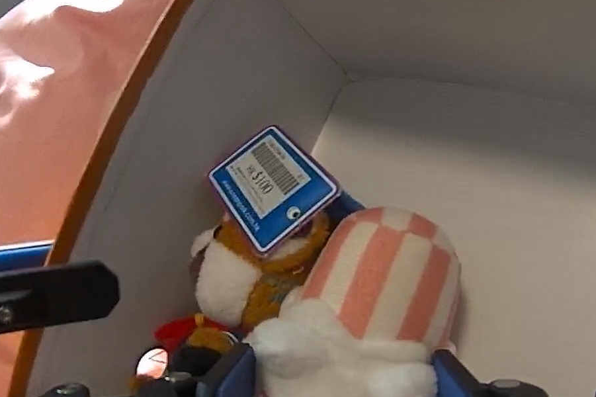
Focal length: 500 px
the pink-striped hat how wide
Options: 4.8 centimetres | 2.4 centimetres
4.8 centimetres
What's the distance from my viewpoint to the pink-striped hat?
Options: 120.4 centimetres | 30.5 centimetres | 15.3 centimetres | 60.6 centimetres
15.3 centimetres
